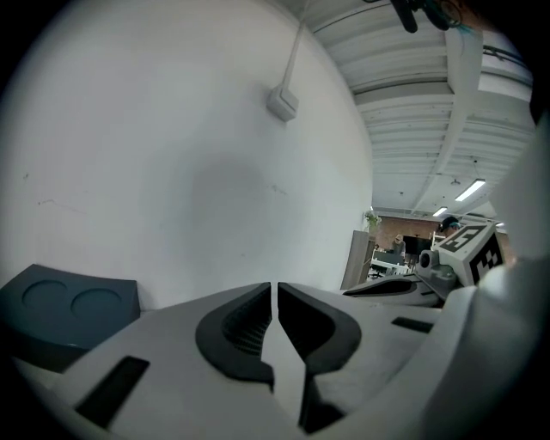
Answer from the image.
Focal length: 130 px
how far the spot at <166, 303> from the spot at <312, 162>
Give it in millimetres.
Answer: 601
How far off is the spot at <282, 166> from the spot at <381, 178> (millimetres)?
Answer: 3795
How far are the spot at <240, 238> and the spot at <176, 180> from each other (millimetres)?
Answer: 178
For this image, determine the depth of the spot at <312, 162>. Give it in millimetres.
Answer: 467
